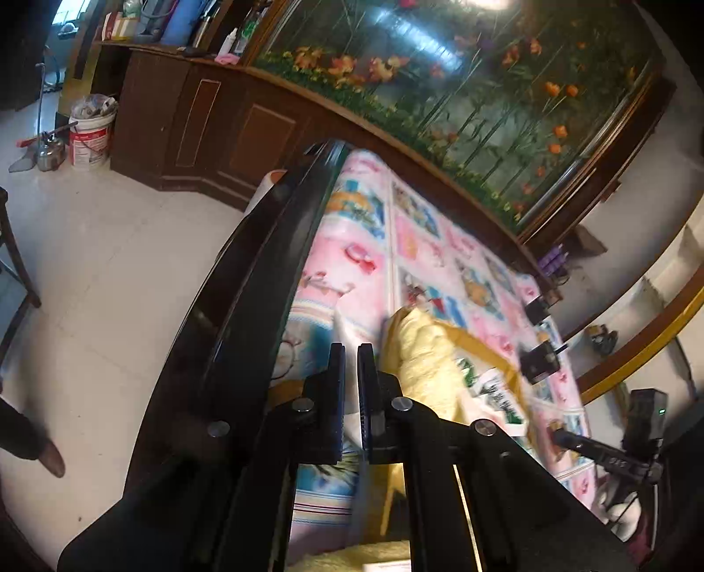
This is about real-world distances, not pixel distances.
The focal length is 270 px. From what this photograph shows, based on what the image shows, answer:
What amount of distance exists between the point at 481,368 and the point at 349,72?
124.4 centimetres

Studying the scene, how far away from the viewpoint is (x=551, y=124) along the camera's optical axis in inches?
37.93

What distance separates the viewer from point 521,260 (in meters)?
1.443

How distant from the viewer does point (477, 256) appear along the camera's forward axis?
0.593 m

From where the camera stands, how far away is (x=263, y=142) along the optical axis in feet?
3.679

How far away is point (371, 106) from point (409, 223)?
3.100 feet

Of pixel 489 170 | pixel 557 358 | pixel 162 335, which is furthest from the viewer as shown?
pixel 489 170

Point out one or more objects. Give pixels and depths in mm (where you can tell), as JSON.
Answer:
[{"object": "dark wooden rail", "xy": [263, 286], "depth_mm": 209}, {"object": "yellow towel", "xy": [418, 352], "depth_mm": 166}, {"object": "bucket", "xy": [89, 136]}]

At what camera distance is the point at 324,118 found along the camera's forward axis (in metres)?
1.040

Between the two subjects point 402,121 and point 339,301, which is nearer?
point 339,301

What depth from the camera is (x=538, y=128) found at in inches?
39.67

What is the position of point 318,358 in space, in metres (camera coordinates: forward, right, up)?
(0.190, -0.021, -0.051)

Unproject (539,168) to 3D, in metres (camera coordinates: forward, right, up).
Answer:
(1.179, 1.110, 0.695)

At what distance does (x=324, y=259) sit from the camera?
26.3cm

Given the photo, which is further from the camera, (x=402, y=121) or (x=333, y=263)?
(x=402, y=121)

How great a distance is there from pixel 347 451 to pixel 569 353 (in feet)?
5.754

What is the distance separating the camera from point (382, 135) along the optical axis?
1.085 meters

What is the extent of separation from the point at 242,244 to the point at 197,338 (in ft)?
0.347
